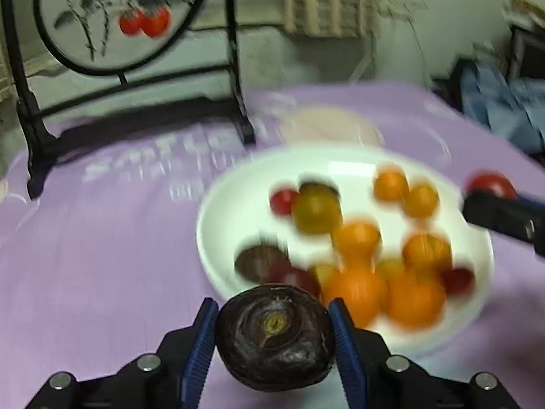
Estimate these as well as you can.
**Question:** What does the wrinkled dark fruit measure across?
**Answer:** I'd say 1.7 inches.

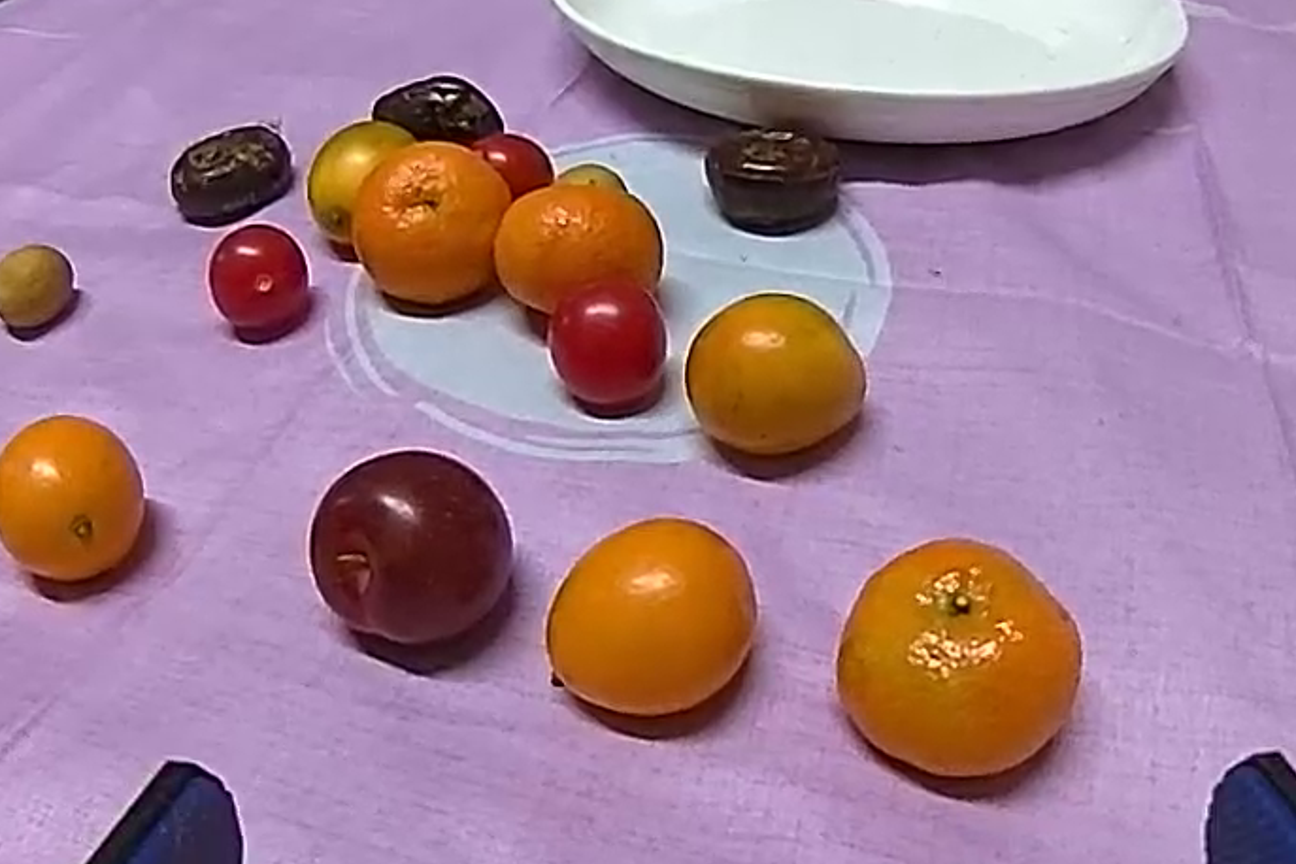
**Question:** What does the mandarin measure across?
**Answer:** I'd say 1.7 inches.

